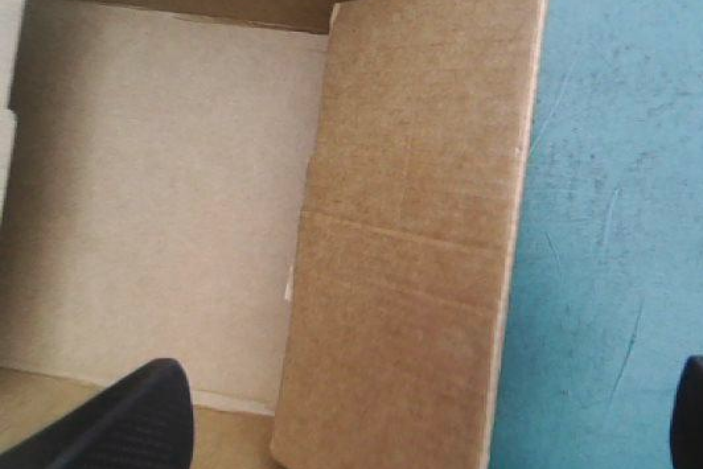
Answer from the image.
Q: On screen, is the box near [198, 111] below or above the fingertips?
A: The box near [198, 111] appears above the fingertips in the image.
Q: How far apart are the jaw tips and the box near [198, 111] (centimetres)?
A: 23.4cm away.
